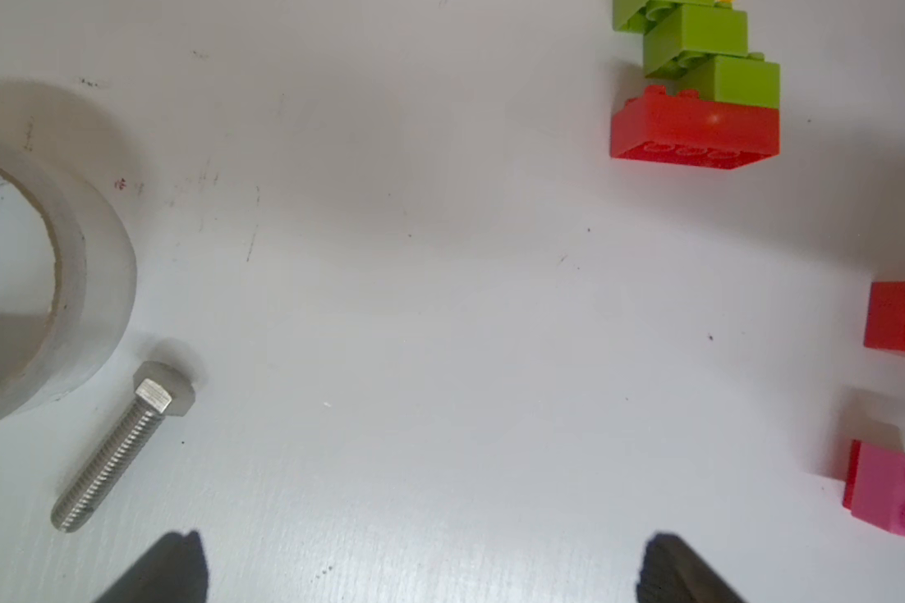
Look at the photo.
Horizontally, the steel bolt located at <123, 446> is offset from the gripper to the left.
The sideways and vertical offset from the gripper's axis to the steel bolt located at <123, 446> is 114 mm left and 69 mm down.
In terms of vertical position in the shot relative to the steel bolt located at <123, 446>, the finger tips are further down.
